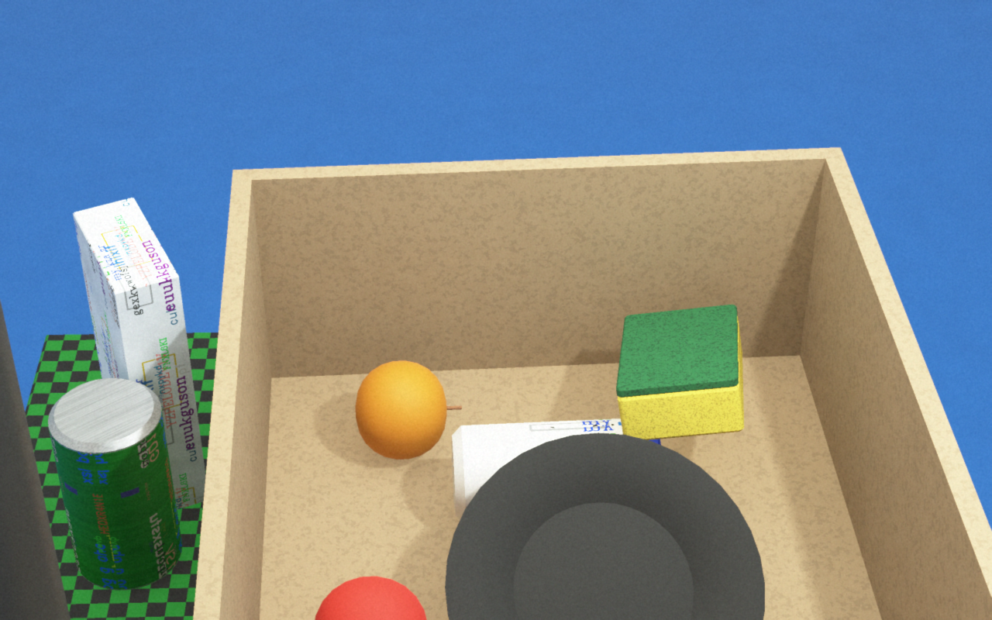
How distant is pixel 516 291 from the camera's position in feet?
4.080

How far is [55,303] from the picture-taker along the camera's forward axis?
2365mm

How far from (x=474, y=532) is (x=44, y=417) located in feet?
1.160

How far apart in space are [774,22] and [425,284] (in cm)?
184.1

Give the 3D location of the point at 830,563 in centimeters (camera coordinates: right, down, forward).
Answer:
(20.9, 15.8, 113.4)

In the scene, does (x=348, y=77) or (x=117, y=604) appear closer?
(x=117, y=604)

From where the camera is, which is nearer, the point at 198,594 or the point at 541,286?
the point at 198,594

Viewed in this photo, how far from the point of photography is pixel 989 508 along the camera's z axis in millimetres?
2063

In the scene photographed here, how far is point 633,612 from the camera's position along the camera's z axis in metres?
1.062

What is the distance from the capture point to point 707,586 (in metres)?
1.067

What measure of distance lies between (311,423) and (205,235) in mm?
1286

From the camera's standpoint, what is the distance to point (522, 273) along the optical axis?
1235 mm

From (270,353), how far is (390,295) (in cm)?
9.6

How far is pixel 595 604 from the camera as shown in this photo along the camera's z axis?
3.485 ft

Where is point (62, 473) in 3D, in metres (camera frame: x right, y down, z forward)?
(-0.255, 0.096, 1.071)

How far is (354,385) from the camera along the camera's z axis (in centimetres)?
127.0

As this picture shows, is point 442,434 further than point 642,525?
Yes
